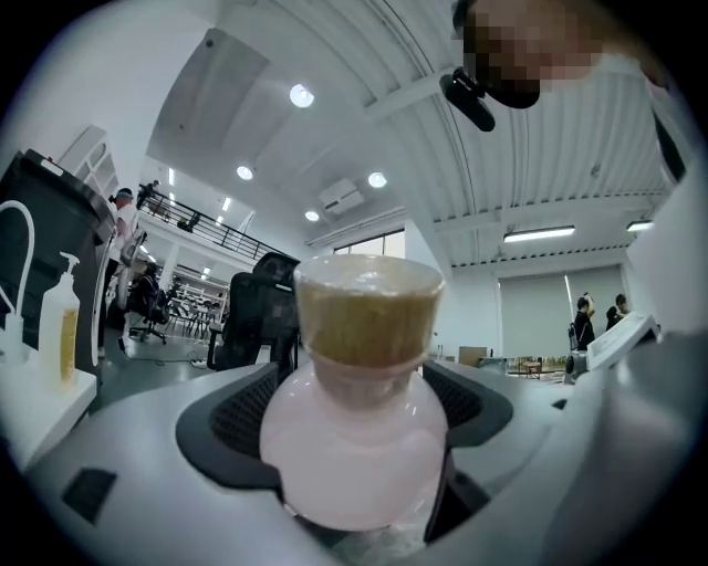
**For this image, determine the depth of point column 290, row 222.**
640 centimeters.

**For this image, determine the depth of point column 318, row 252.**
727 centimeters.

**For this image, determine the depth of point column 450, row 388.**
7 centimeters.

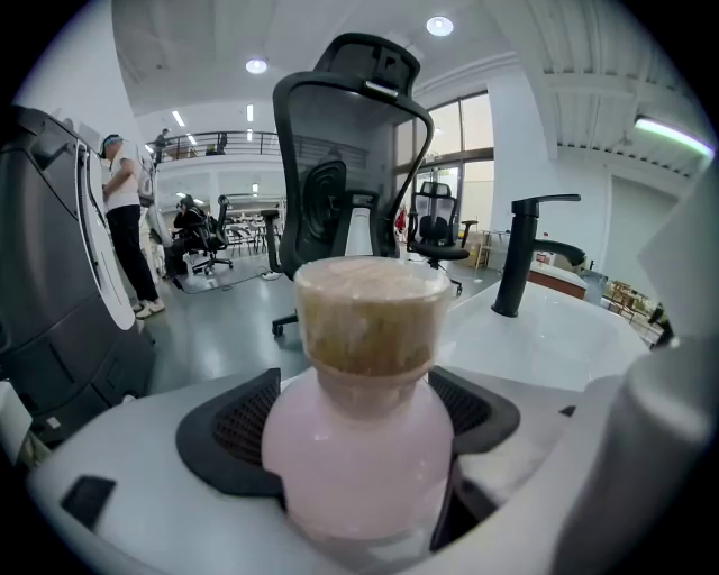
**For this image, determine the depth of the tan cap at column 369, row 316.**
5 centimeters.

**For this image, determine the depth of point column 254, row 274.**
205 centimeters.

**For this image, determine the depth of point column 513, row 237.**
20 centimeters.

